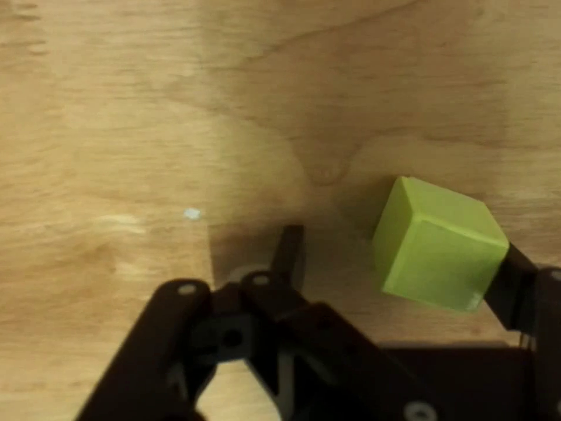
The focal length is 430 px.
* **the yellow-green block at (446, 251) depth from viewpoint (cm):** 12.9
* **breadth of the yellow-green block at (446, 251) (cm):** 4.2
